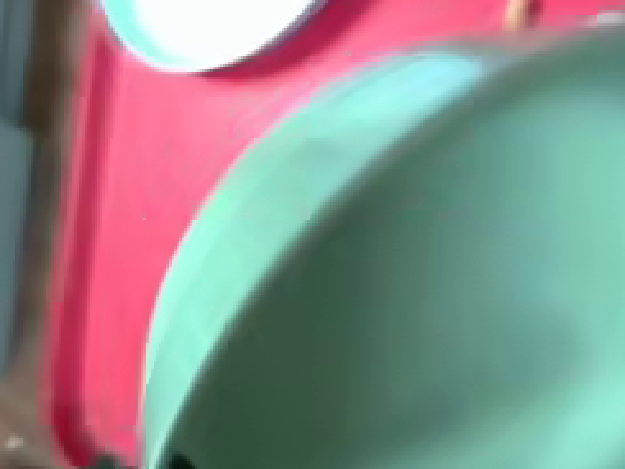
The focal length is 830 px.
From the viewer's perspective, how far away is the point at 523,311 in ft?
0.462

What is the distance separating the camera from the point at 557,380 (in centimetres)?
14.5

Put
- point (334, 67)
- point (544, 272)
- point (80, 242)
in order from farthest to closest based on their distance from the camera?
point (80, 242) → point (334, 67) → point (544, 272)

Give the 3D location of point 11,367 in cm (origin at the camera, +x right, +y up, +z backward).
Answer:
(-19.5, -8.7, -51.8)

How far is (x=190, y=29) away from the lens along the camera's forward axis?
0.432 meters

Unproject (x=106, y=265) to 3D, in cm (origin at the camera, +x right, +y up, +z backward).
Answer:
(-11.9, -1.8, -46.8)

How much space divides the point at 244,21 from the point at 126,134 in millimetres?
103

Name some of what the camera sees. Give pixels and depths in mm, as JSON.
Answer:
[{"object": "bowl", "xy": [557, 319], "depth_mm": 142}]

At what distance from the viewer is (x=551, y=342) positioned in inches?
5.64

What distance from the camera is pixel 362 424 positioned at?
0.138 m

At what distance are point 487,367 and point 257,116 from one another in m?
0.285

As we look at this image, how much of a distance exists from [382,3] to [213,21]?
0.313 feet

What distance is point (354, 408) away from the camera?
137 mm

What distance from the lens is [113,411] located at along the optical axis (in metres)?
0.454

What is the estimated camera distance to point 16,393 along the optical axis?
0.512m

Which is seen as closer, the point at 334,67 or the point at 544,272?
the point at 544,272

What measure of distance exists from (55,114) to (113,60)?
0.063 meters
